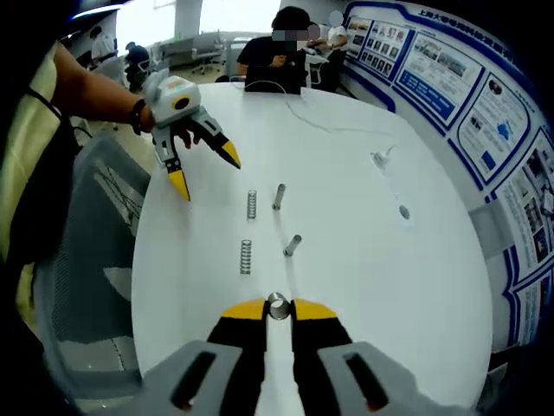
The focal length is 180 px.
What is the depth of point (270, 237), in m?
0.301
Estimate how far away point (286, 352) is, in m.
0.210
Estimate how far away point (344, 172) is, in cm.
42.3
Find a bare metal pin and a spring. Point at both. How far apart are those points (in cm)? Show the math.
Bare metal pin: at (281, 188), depth ≈ 28.5 cm
Spring: at (247, 243), depth ≈ 28.6 cm
Difference in the image plane ≈ 10.3 cm
Depth difference = 28.6 - 28.5 = 0.1 cm
Distance = √(difference in the image plane² + depth difference²) = √(10.3² + 0.1²) = 10.3 cm
